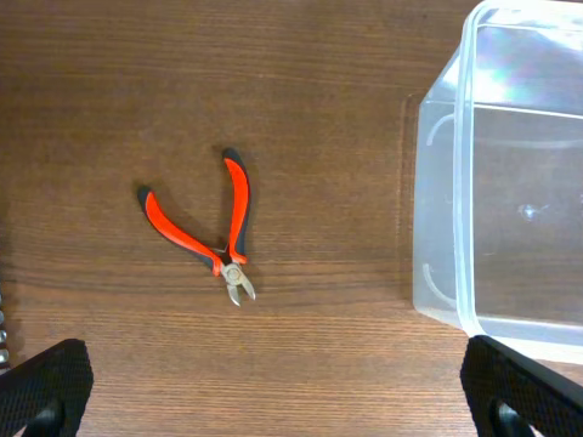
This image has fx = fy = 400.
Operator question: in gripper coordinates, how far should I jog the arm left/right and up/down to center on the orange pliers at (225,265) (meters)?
0.037m to the left, then 0.076m down

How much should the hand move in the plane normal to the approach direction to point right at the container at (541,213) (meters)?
0.195m to the right, then 0.052m down

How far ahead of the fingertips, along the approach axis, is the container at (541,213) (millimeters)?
195mm

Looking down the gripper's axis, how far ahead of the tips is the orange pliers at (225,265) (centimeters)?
16.1cm

